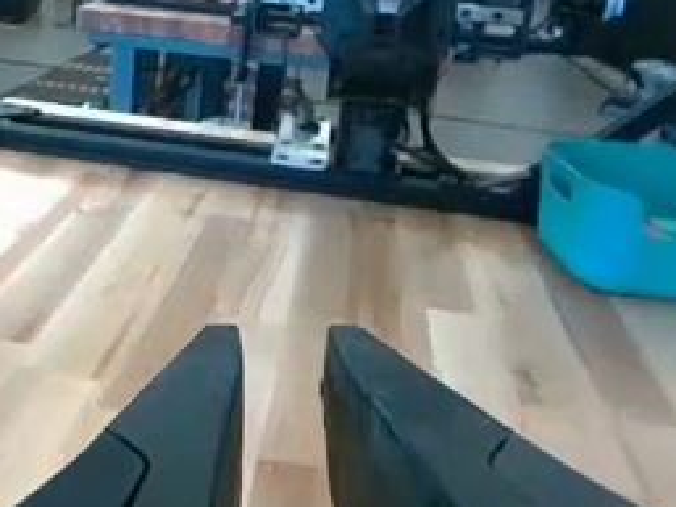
distance camera pixel <40, 379>
425mm.
distance camera pixel <490, 445>
76mm.
distance camera pixel <261, 424>
424mm.
distance camera pixel <261, 303>
545mm.
distance camera pixel <535, 382>
506mm.
distance camera pixel <551, 187>
685mm.
From the camera, how far is pixel <219, 130>?
884mm.
